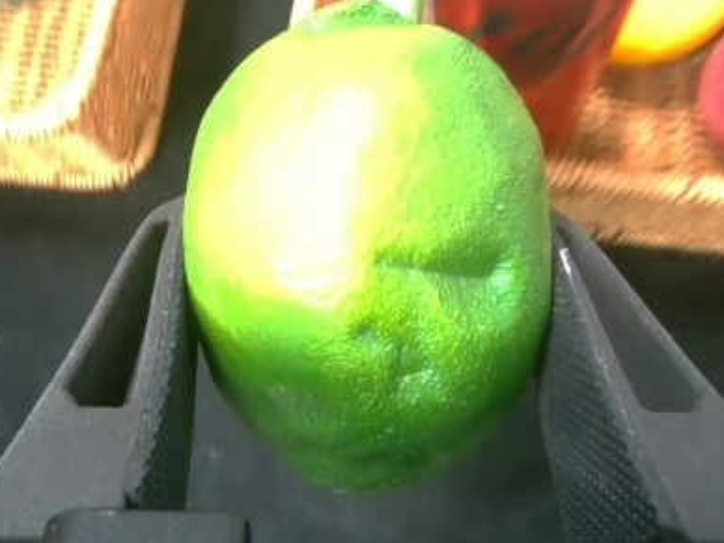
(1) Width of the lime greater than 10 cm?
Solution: Nope
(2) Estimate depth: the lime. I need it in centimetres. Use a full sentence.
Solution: The distance between the camera and the lime comes out to 8.6 cm.
